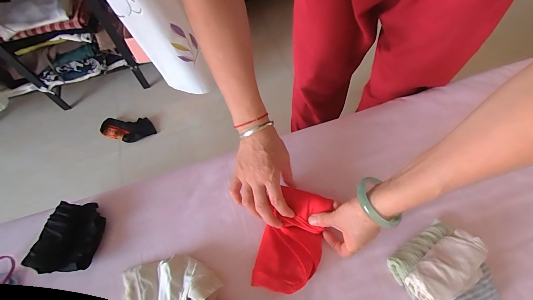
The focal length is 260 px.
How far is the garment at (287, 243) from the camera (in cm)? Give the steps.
Edges: (306, 191), (277, 292)
Physical size ≈ 15.7 cm
Apparent size = √((306 − 277)² + (292 − 191)²) = 105 px
Depth = focal length × physical size / apparent size = 260 × 15.7 / 105 = 38.9 cm
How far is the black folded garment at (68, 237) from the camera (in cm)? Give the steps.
Edges: (92, 202), (48, 273)
Physical size ≈ 13.0 cm
Apparent size = √((92 − 48)² + (273 − 202)²) = 84 px
Depth = focal length × physical size / apparent size = 260 × 13.0 / 84 = 40.2 cm
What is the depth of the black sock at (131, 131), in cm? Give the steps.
Edges: (99, 130), (156, 130)
Physical size ≈ 22.9 cm
Apparent size = 156 − 99 = 57 px
Depth = focal length × physical size / apparent size = 260 × 22.9 / 57 = 104.5 cm
